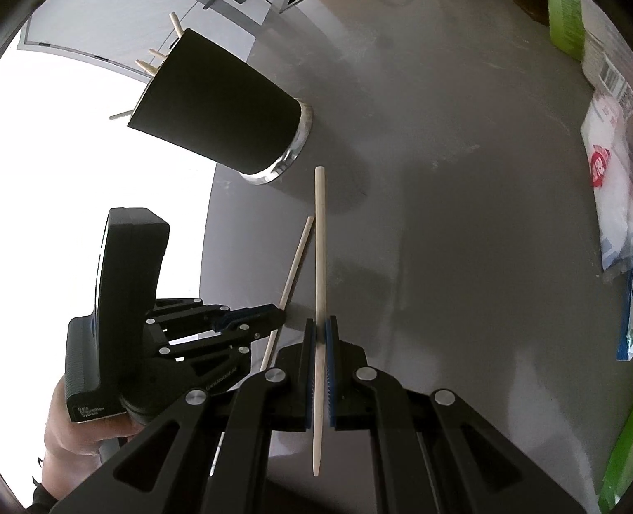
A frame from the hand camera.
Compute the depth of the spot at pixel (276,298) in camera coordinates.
23.3 centimeters.
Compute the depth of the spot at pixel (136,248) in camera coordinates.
8.5 centimeters.
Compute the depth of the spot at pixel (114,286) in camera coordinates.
8.0 centimeters.
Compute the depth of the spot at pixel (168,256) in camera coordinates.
125.3 centimeters.
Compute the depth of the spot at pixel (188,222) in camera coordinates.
136.0 centimeters.
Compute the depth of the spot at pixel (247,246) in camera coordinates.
27.2 centimeters.
